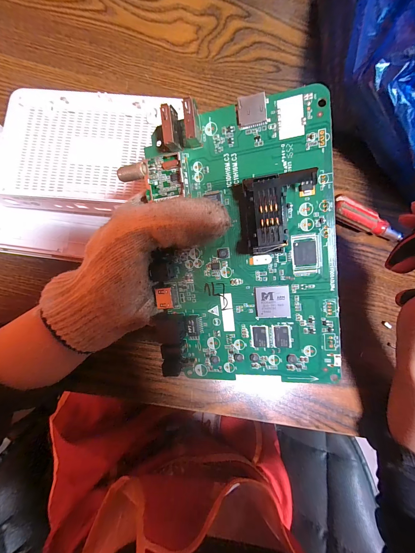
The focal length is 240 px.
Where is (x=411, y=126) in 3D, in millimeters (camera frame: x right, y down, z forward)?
(180, -132, 208)

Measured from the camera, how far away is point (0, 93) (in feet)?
0.790

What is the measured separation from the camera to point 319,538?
15.81 inches

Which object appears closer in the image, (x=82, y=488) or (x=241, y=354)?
(x=241, y=354)

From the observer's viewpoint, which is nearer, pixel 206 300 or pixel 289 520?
pixel 206 300

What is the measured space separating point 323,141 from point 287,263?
6.6 centimetres

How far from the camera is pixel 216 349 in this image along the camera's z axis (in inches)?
6.23

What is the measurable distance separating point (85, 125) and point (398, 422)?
0.397 metres

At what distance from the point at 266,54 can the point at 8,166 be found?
0.306m

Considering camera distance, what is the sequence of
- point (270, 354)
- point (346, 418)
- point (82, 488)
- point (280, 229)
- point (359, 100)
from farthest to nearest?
1. point (82, 488)
2. point (346, 418)
3. point (359, 100)
4. point (270, 354)
5. point (280, 229)

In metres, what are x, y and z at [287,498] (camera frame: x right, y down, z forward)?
(0.130, 0.361, 0.384)

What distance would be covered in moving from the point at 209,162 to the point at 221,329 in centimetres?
10.3

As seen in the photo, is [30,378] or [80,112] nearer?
[30,378]

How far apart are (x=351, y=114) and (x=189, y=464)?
0.472 meters

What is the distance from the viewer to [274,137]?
0.128 m

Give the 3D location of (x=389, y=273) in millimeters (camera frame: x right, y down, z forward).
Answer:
(204, -4, 264)

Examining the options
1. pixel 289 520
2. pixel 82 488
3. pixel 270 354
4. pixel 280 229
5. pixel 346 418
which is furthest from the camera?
pixel 289 520

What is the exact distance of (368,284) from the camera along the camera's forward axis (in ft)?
0.855

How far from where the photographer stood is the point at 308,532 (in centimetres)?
41.5

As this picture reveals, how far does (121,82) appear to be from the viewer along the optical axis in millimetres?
254

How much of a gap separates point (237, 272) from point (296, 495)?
537 millimetres

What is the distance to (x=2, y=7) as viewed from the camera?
0.247 meters

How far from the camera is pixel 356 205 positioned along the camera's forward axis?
9.70 inches
